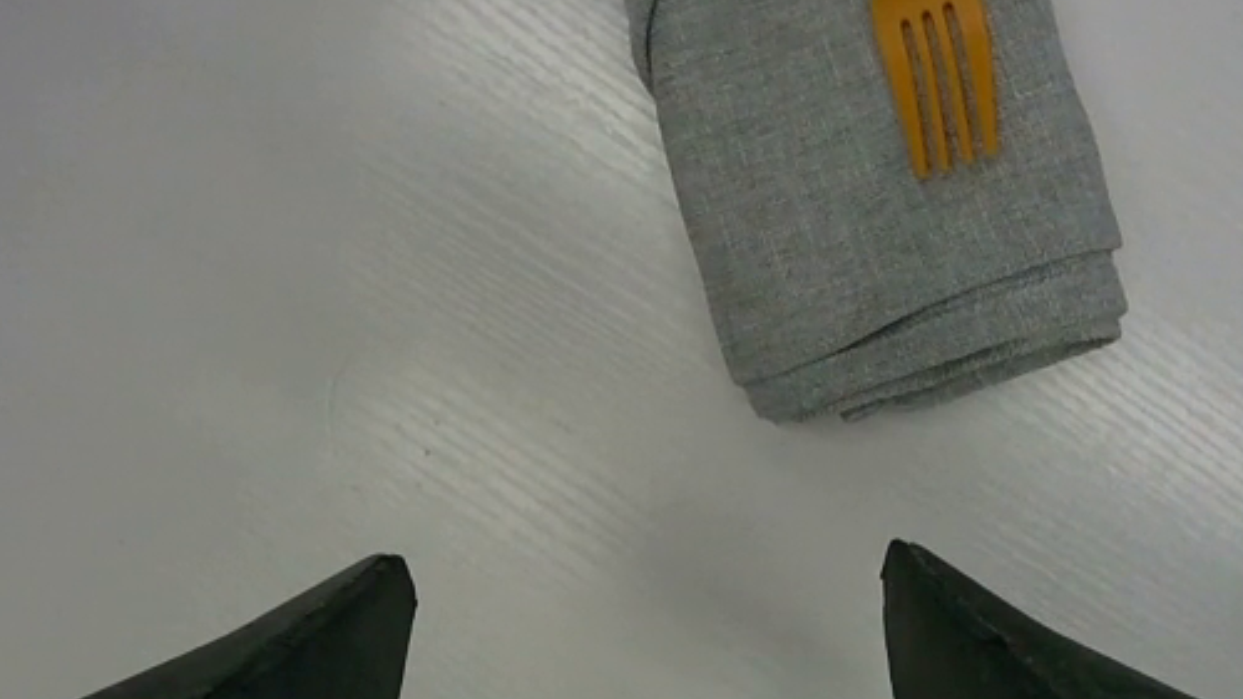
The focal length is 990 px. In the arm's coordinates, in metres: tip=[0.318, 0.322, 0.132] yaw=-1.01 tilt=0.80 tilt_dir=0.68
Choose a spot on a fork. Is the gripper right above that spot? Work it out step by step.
Fork: pixel (931, 21)
Where the gripper would land: (711, 487)
Gap right in the image ≈ 0.052 m
Gap up in the image ≈ 0.105 m
Image right, in the arm's axes = (cos(yaw), sin(yaw)) = (cos(-1.01), sin(-1.01)) = (0.532, -0.847)
Image up, in the arm's axes = (-sin(yaw), cos(yaw)) = (0.847, 0.532)
Move = gap right * image right + gap up * image up = 0.052 * (0.532, -0.847) + 0.105 * (0.847, 0.532) = (0.117, 0.012) m
New position = tip + move = (0.318, 0.322) + (0.117, 0.012) = (0.435, 0.334) m
Length of the move = sqrt(0.117^2 + 0.012^2) = 0.118 m
Lined up (within 0.02 m)? 0.118 >= 0.02, so no
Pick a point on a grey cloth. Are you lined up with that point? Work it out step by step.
Grey cloth: pixel (868, 287)
Where the gripper would land: (711, 487)
Gap right in the image ≈ 0.038 m
Gap up in the image ≈ 0.048 m
Image right, in the arm's axes = (cos(yaw), sin(yaw)) = (cos(-1.01), sin(-1.01)) = (0.532, -0.847)
Image up, in the arm's axes = (-sin(yaw), cos(yaw)) = (0.847, 0.532)
Move = gap right * image right + gap up * image up = 0.038 * (0.532, -0.847) + 0.048 * (0.847, 0.532) = (0.061, -0.007) m
New position = tip + move = (0.318, 0.322) + (0.061, -0.007) = (0.379, 0.315) m
Length of the move = sqrt(0.061^2 + (-0.007)^2) = 0.061 m
Lined up (within 0.02 m)? 0.061 >= 0.02, so no
